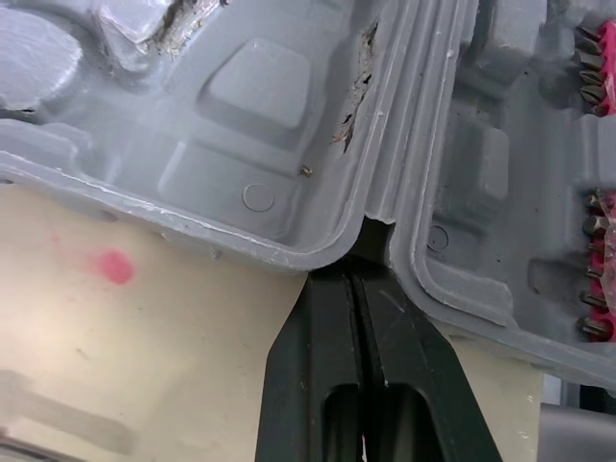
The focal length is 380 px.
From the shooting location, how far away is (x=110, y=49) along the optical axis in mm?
99

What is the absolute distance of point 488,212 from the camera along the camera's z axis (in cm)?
11.2

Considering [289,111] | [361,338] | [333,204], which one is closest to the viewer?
[361,338]

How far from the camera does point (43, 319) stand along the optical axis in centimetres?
9.1

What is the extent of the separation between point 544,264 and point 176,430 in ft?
0.363

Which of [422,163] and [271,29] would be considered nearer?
[422,163]

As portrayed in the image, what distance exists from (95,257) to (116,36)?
59 millimetres

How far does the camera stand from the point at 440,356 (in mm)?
62

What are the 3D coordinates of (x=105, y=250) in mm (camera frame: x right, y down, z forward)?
(-54, 5, 98)

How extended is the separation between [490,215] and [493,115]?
1.59 inches

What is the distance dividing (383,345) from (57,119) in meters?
0.096

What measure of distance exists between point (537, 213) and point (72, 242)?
0.438 ft

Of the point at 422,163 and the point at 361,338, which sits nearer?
the point at 361,338

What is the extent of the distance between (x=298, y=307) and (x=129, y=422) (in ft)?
0.172

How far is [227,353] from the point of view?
0.097 metres

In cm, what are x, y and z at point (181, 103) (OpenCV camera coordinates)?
(-3.7, -3.7, 10.7)

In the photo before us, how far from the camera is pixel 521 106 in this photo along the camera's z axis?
0.436ft

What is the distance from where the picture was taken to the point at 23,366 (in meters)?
0.088

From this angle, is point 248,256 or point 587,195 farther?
point 587,195

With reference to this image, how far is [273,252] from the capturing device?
0.252 ft

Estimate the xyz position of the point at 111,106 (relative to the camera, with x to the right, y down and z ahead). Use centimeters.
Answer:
(-5.5, -3.5, 10.2)

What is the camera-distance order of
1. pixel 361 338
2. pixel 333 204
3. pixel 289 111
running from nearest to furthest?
pixel 361 338, pixel 333 204, pixel 289 111

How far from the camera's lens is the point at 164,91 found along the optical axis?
10.7 centimetres
